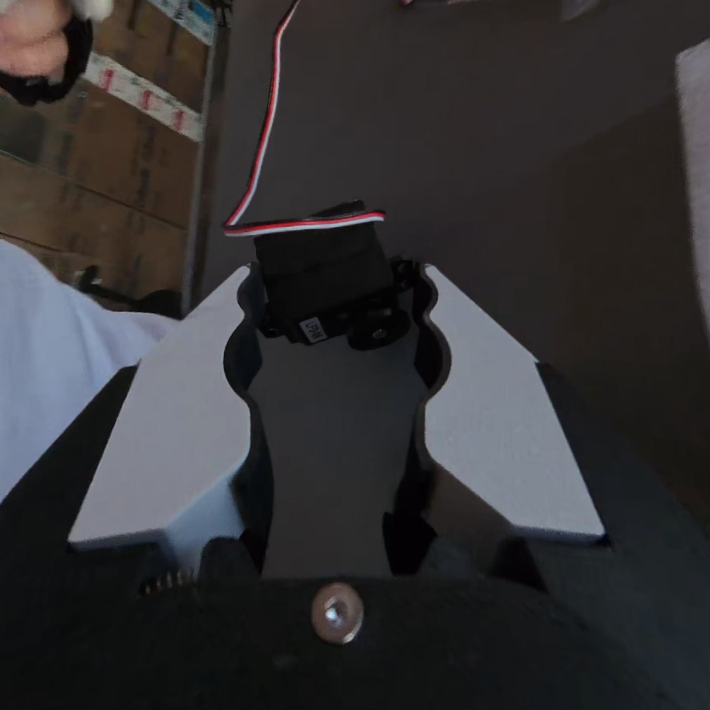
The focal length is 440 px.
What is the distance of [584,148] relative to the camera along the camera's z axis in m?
0.128

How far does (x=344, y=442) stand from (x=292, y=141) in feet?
0.554

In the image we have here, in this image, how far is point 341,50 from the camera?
0.724ft

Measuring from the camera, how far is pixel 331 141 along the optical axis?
21.2cm

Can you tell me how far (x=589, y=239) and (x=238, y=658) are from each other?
0.413 ft

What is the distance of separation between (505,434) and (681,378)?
0.186 ft

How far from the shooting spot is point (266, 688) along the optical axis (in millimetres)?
49

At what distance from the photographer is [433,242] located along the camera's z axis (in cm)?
15.9

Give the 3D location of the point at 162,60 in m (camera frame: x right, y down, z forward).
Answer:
(-1.333, -2.044, 2.777)

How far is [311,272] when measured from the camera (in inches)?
5.37

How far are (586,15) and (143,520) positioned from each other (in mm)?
185

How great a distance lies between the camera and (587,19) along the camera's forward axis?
0.439 feet

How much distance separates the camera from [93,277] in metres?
1.695

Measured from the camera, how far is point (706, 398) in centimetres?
10.2

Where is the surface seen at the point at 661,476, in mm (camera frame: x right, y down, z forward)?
(69, 26, 106)

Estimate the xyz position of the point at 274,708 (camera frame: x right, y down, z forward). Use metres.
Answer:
(-0.008, 0.034, 0.048)

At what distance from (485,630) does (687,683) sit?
0.073 feet
